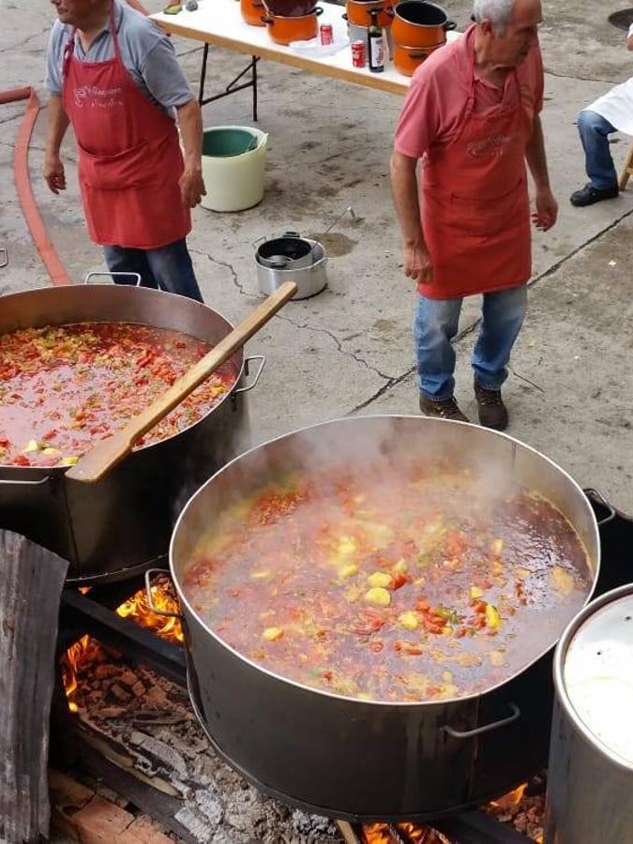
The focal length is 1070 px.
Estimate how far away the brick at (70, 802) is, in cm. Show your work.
Edges: (61, 772), (61, 843)
Real size ~ 22.3 cm
Size in the image = 843 - 772 = 71 px
Distance = focal length * real size / size in the image = 1070 * 22.3 / 71 = 336.1 cm
